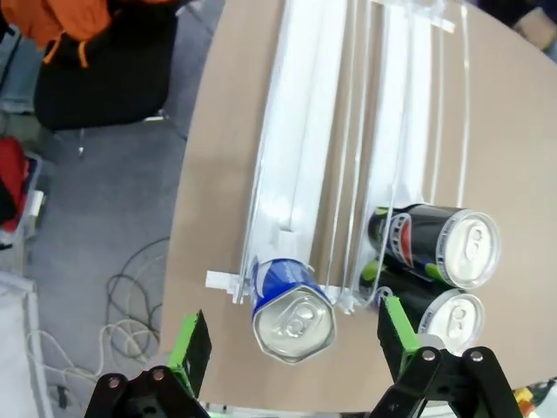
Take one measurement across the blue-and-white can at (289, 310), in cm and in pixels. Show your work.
Actual size ≈ 4.8 cm
Endpoints: (253, 311), (333, 309)
Apparent size = √((333 - 253)² + (311 - 309)²) = 80 px
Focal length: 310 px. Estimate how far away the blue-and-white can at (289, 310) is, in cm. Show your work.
Depth = focal length × actual size / apparent size = 310 × 4.8 / 80 = 18.6 cm
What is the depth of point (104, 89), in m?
0.728
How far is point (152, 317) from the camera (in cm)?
121.4
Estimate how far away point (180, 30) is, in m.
1.137
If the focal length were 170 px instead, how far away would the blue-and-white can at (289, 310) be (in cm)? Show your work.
Depth = focal length × actual size / apparent size = 170 × 4.8 / 80 = 10.2 cm
